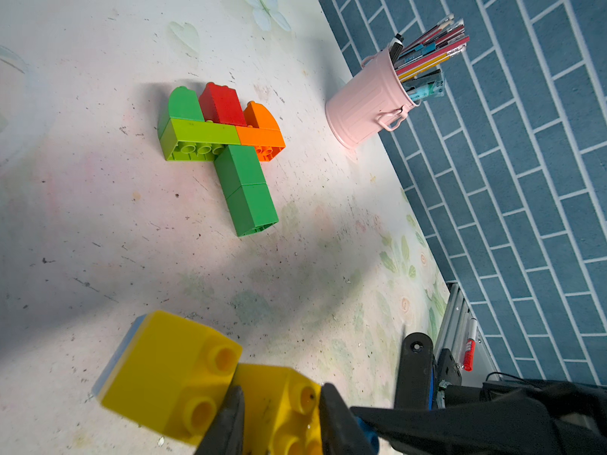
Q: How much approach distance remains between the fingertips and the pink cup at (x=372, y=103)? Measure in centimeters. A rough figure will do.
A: 37 cm
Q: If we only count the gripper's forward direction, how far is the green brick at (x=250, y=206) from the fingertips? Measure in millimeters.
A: 167 mm
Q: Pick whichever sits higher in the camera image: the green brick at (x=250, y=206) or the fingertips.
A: the green brick at (x=250, y=206)
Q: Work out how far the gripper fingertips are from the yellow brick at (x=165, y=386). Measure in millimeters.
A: 42 mm
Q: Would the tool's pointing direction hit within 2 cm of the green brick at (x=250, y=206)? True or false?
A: false
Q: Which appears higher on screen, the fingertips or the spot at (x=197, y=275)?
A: the spot at (x=197, y=275)
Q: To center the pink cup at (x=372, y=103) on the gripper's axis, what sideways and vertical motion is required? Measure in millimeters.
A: right by 137 mm; up by 92 mm
